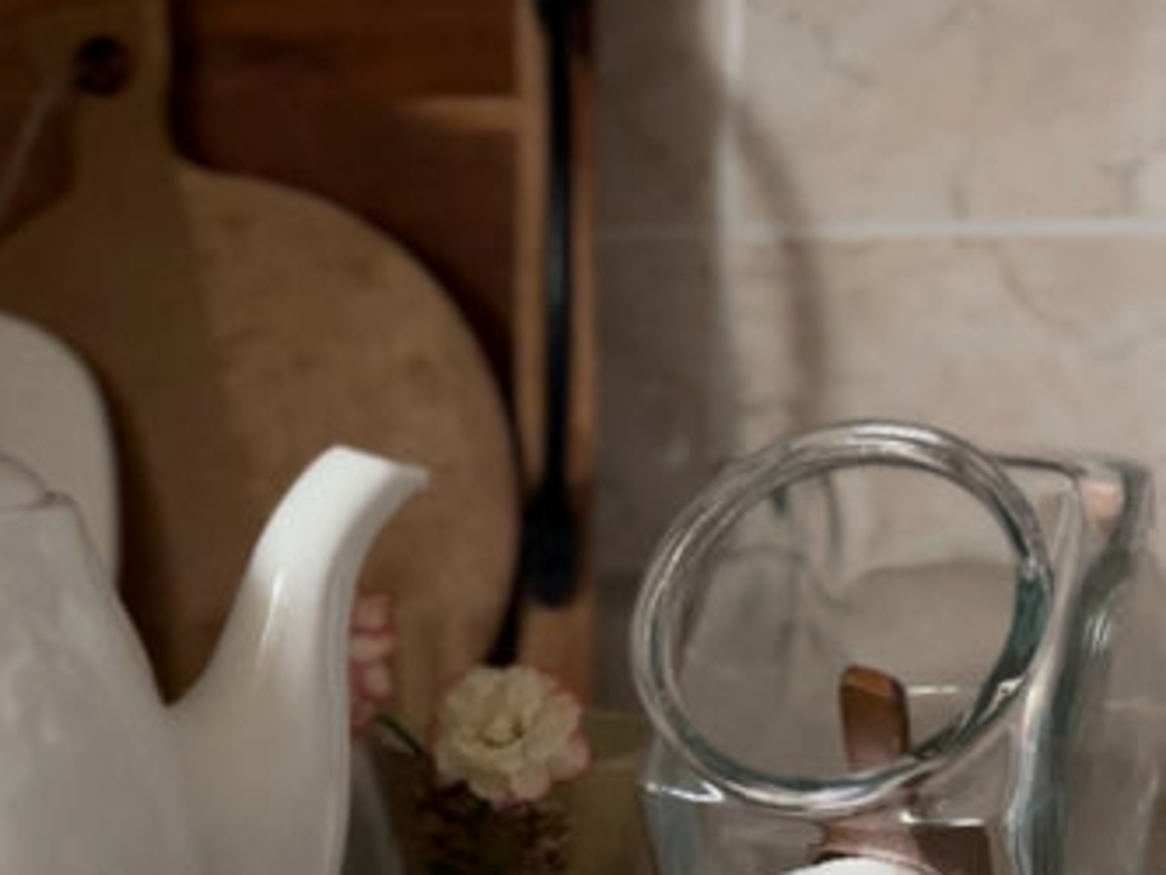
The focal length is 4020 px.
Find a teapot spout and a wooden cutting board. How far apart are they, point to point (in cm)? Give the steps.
Teapot spout: at (285, 701), depth ≈ 73.4 cm
Wooden cutting board: at (250, 362), depth ≈ 103.7 cm
Gap across the image ≈ 9.9 cm
Depth gap = 103.7 − 73.4 = 30.3 cm
Distance = √(gap across the image² + depth gap²) = √(9.9² + 30.3²) = 31.9 cm
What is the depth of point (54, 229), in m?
1.03
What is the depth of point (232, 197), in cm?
103.3
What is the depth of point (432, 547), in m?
1.04
